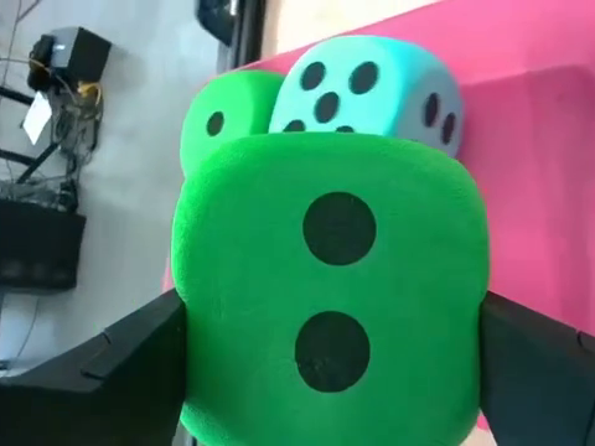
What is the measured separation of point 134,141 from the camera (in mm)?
2329

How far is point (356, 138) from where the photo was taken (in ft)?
0.313

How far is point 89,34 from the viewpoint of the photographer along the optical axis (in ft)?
8.913

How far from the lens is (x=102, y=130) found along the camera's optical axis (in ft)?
8.637

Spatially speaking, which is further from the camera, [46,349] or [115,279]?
[46,349]

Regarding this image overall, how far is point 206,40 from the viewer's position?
2044 mm

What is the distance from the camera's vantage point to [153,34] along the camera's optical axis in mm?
2427

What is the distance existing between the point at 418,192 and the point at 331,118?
119mm

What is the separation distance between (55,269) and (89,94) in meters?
1.263

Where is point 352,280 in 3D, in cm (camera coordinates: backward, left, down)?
(-9.0, -1.2, 1.3)

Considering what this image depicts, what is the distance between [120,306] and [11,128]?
2313mm

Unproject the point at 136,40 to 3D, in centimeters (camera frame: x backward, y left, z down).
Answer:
(-254.4, 102.4, -116.7)

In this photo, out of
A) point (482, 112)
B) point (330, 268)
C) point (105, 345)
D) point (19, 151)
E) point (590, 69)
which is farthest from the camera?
point (19, 151)

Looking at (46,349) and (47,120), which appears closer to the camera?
(46,349)

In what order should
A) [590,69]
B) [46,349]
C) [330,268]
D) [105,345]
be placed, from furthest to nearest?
1. [46,349]
2. [590,69]
3. [330,268]
4. [105,345]

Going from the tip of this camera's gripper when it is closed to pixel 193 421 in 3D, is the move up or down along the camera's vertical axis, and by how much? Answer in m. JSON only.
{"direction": "down", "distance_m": 0.025}

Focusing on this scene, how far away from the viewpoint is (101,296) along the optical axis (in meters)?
2.235

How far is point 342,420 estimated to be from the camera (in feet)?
0.284

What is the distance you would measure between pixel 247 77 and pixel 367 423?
0.217 m

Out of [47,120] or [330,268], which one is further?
[47,120]

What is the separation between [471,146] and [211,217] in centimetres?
19.4

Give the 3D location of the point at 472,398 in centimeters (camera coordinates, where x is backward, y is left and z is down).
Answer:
(-8.8, -3.9, 3.9)

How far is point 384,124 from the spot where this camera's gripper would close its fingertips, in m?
0.103

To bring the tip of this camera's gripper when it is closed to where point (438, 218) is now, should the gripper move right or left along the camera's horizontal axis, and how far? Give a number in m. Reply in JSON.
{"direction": "right", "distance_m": 0.023}

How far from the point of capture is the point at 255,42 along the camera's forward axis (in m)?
0.372

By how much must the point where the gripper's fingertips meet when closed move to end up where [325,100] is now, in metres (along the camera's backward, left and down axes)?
(-0.096, -0.006, -0.082)

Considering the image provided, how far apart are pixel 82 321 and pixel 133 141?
1.092 m
